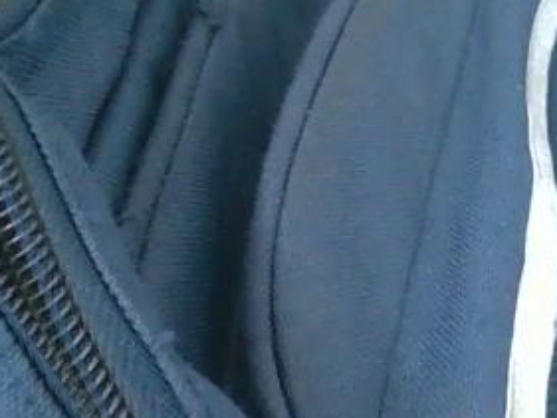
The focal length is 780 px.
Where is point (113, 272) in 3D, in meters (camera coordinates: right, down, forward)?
(-0.020, 0.008, 0.093)

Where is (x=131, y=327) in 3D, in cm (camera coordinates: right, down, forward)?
(-1.7, 1.4, 9.1)

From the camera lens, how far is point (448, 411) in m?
0.125

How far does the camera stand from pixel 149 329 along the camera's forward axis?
91 mm

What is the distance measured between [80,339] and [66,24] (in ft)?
0.247

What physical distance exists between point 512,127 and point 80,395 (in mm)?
124

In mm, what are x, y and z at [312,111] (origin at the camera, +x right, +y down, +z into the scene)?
(7, -18, 155)

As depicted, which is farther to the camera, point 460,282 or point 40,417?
point 460,282

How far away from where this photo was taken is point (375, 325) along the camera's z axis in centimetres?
13.3

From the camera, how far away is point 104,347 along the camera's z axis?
8.8cm

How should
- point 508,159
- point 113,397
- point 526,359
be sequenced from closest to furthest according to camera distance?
1. point 113,397
2. point 526,359
3. point 508,159

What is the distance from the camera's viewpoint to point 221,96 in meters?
0.174

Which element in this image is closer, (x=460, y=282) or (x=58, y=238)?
(x=58, y=238)

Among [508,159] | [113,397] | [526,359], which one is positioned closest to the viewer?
[113,397]

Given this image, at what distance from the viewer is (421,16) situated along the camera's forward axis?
7.55 inches

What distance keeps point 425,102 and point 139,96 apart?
62mm

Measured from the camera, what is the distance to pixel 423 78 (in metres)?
0.181

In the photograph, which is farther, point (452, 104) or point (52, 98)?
point (452, 104)

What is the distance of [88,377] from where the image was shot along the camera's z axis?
3.50 inches

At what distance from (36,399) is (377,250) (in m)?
0.070

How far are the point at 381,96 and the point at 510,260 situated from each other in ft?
0.146

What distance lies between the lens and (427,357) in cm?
13.2
